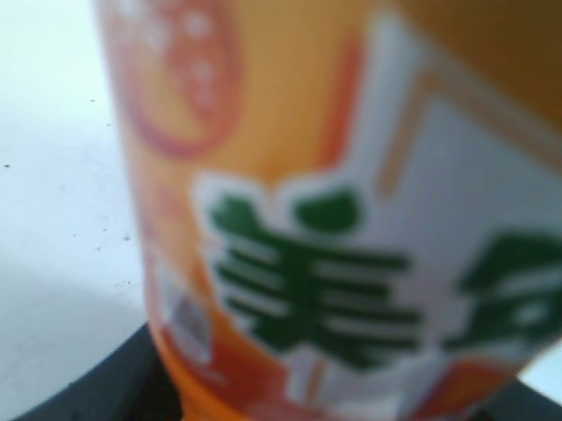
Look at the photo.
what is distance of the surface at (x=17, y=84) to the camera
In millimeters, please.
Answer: 270 mm
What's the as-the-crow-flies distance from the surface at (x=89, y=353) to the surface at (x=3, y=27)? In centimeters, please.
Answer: 26.4 cm
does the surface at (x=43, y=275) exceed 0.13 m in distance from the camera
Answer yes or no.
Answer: yes
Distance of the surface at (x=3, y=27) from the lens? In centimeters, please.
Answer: 31.1 cm
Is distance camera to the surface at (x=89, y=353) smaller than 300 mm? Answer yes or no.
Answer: yes
